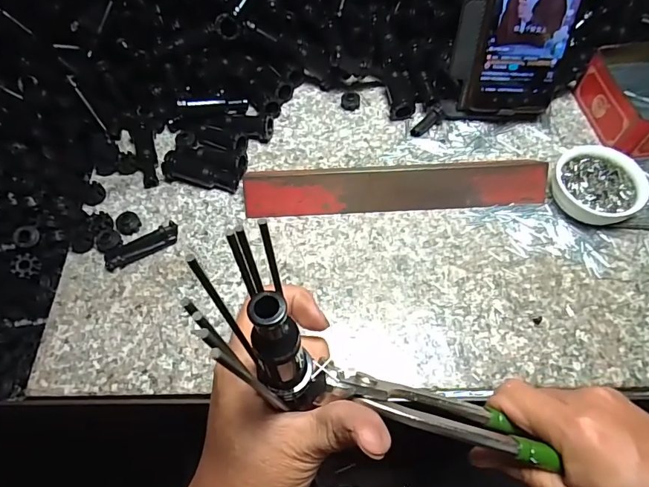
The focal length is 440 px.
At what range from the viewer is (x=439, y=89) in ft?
1.44

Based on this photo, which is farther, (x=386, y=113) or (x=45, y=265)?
(x=386, y=113)

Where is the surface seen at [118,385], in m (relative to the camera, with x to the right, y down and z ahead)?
(-0.147, 0.101, 0.312)

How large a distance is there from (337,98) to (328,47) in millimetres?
54

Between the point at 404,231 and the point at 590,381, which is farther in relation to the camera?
the point at 404,231

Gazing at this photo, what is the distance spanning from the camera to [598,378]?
0.31 m

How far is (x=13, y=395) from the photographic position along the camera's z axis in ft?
1.09

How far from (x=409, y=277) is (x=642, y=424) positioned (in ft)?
0.58

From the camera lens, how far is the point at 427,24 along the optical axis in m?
0.44

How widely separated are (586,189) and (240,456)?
1.164 feet

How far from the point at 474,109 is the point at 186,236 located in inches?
11.46

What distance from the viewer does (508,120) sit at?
17.27 inches

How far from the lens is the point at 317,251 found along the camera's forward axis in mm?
365

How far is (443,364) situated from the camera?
1.037ft

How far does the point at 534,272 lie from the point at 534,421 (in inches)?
6.41

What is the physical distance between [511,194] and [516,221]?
2.6 centimetres

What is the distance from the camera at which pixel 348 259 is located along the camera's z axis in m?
0.36

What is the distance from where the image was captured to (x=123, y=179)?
1.339 ft

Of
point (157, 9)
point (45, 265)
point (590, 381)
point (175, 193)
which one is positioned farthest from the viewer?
point (157, 9)

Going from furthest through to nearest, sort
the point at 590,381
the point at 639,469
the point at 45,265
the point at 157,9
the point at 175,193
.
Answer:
the point at 157,9, the point at 175,193, the point at 45,265, the point at 590,381, the point at 639,469

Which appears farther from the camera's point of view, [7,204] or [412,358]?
[7,204]

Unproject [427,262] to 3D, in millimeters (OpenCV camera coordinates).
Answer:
(85, 16, 359)

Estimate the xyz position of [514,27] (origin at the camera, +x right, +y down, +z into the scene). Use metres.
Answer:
(0.163, -0.185, 0.380)
